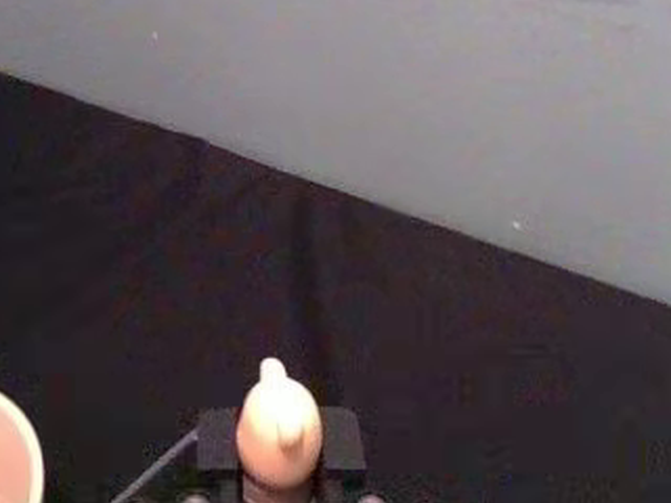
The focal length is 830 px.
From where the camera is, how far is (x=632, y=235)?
447 mm

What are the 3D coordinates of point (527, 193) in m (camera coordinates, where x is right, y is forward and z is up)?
(0.105, 0.470, 0.033)

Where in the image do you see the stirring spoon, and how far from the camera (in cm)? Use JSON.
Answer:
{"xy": [279, 455], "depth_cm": 14.6}

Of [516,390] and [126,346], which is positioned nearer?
[516,390]

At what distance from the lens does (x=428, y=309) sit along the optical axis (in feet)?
1.463

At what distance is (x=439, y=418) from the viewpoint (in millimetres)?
388

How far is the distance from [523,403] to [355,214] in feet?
0.552

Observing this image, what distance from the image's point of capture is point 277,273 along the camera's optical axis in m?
0.474

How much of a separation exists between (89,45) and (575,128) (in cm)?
39.7

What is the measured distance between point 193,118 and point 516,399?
0.328 metres

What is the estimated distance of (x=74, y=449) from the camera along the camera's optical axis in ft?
1.235

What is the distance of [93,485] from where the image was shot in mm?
360

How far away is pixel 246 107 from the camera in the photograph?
0.568 m

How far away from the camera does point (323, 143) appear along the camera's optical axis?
542mm

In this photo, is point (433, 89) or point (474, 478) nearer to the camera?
point (474, 478)

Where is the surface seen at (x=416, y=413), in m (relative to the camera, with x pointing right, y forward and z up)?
(0.036, 0.390, -0.073)

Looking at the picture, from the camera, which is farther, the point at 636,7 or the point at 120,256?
the point at 120,256

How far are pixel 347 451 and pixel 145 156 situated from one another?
47.1 centimetres
